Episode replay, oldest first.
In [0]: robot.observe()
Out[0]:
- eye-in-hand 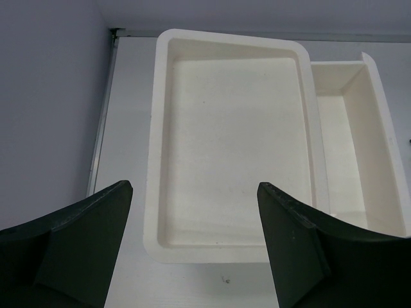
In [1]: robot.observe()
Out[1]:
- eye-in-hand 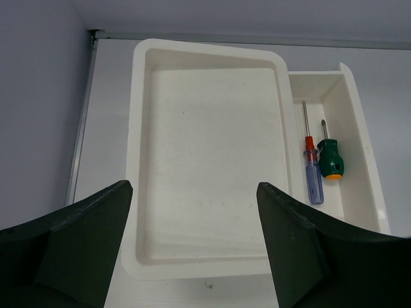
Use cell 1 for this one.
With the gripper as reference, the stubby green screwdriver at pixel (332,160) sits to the right.
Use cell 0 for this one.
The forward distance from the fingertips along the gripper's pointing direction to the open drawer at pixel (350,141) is 179 mm.
